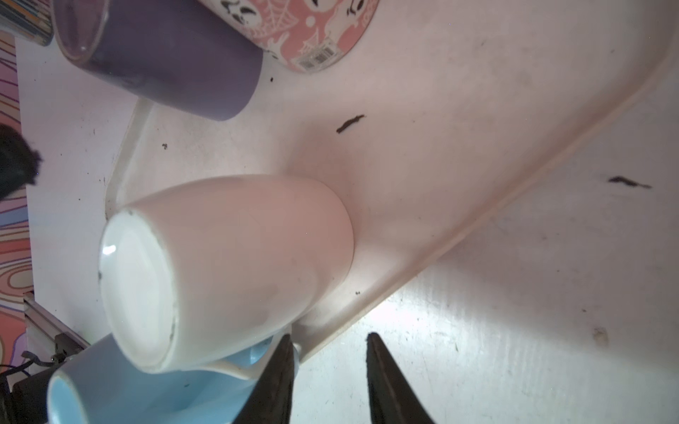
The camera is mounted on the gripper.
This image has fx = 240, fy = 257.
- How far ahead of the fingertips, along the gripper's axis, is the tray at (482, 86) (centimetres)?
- 6.5 centimeters.
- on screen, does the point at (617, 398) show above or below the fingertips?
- Below.
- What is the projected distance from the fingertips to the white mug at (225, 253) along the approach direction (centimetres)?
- 0.7 centimeters.
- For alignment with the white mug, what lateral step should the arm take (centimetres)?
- 3.4 centimeters left.
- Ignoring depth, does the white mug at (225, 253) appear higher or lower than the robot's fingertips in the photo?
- Higher.
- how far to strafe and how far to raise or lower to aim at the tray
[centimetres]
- 7.7 centimeters right and 8.7 centimeters up.
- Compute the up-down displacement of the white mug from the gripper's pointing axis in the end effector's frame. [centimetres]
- 3.8 centimeters up.
